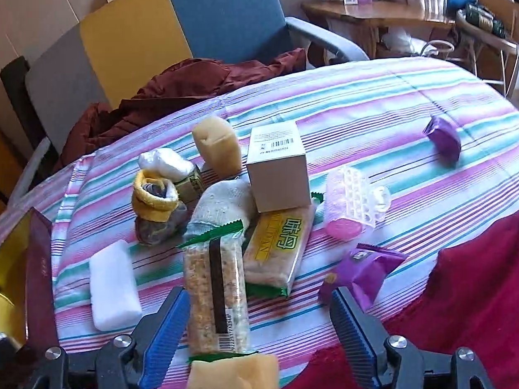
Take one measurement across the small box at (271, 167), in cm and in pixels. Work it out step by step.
Physical span ≈ 5.0 cm
Endpoints: (247, 171), (306, 162)
Span in pixels = sqrt((306 - 247)^2 + (171 - 162)^2) = 60 px
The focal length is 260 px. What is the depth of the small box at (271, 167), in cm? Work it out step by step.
Depth = focal length * physical span / span in pixels = 260 * 5.0 / 60 = 21.7 cm
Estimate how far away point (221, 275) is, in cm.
19.6
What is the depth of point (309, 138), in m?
0.318
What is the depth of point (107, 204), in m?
0.341
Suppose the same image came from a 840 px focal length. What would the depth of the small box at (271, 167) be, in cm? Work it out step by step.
Depth = focal length * physical span / span in pixels = 840 * 5.0 / 60 = 70.0 cm
